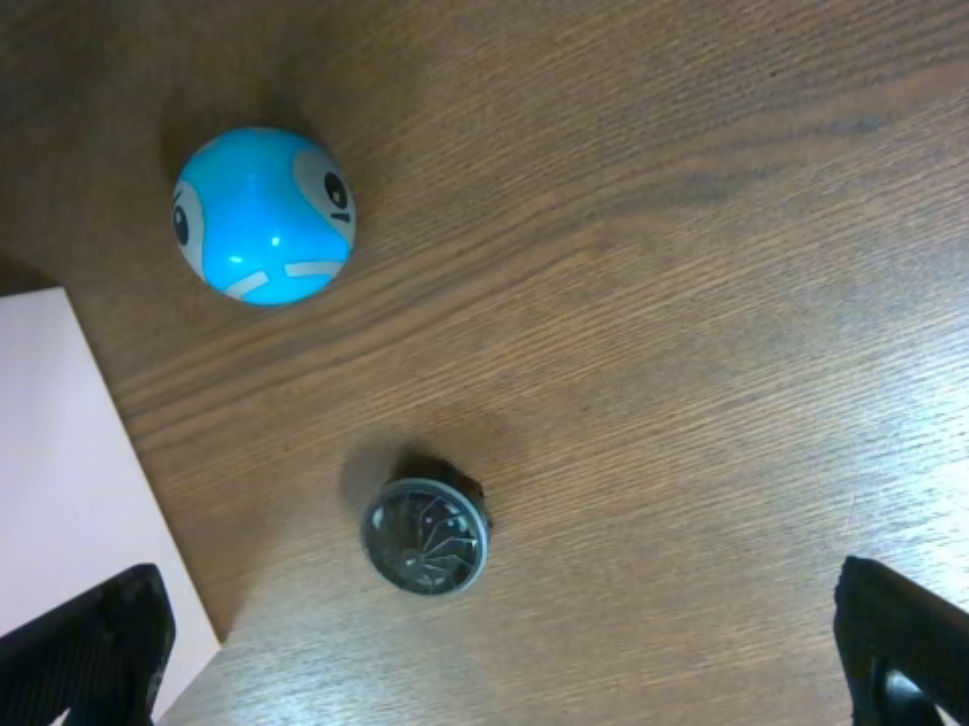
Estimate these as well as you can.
TCP correction for the blue ball at <263, 204>: left 7.0 centimeters and up 3.1 centimeters
depth to the blue ball at <263, 204>: 20.5 centimeters
